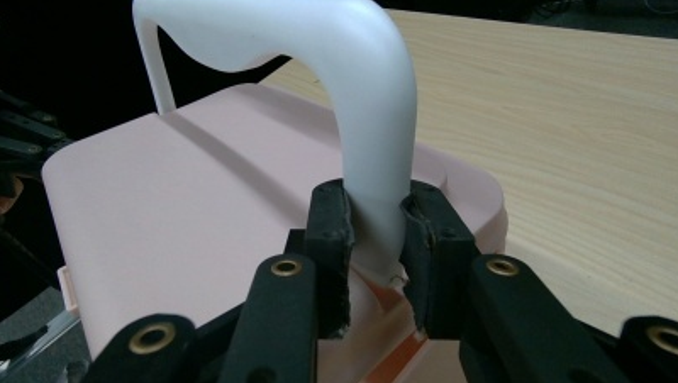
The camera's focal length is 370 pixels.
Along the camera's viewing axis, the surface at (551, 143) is 34.5 centimeters out.
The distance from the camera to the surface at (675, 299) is 23.2 centimeters.
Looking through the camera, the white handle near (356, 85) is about 8.3 centimeters away.
